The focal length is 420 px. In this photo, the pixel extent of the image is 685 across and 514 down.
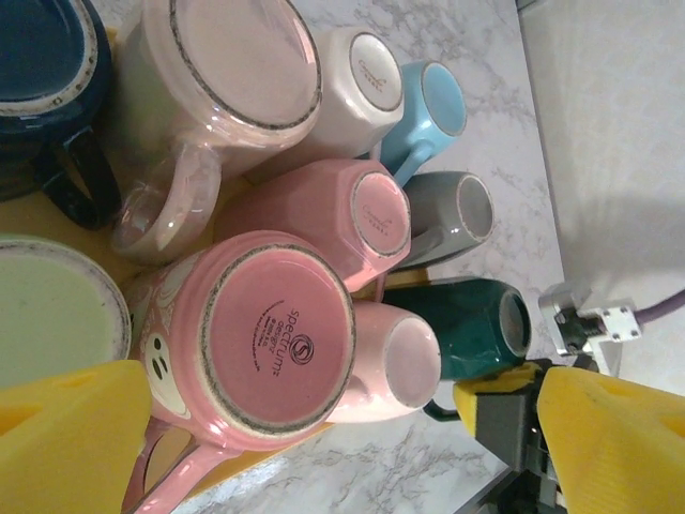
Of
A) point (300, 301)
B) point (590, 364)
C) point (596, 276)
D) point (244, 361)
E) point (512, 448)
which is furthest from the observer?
point (596, 276)

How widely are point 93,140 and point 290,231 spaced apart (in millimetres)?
97

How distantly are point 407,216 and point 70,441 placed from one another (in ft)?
0.640

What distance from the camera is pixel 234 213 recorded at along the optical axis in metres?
0.253

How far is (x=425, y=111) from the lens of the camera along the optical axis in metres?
0.282

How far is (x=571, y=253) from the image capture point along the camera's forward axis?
759 mm

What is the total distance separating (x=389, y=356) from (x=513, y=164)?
19.68 inches

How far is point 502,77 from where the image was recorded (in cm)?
64.6

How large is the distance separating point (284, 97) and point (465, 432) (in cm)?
39.2

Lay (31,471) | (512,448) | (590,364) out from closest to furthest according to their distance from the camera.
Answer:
(31,471) → (590,364) → (512,448)

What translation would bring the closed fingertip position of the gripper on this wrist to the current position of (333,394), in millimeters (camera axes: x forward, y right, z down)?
(80, -4, 29)

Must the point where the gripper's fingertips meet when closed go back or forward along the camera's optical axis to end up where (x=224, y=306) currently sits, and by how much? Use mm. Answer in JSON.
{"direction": "forward", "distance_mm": 53}

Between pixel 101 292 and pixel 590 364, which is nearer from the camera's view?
pixel 101 292

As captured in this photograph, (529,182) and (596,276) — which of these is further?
(596,276)

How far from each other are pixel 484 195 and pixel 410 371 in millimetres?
159

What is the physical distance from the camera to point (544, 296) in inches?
10.48

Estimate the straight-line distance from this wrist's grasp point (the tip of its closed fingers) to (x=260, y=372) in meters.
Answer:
0.071

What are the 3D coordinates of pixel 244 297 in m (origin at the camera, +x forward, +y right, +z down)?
(0.155, -0.036, 0.016)

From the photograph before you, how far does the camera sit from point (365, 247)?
21.0 cm

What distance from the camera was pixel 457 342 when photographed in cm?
28.2

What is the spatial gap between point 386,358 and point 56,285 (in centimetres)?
15.2

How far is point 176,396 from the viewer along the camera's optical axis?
0.476ft

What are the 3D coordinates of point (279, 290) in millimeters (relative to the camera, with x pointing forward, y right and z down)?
(167, -24, 14)

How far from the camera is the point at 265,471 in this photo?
277 millimetres

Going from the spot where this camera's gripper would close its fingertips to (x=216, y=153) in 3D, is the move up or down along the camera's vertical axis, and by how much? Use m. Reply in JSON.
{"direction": "up", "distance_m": 0.072}

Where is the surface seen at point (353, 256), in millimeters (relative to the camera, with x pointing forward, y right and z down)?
(210, 6, 1)

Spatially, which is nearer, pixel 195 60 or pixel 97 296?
pixel 97 296
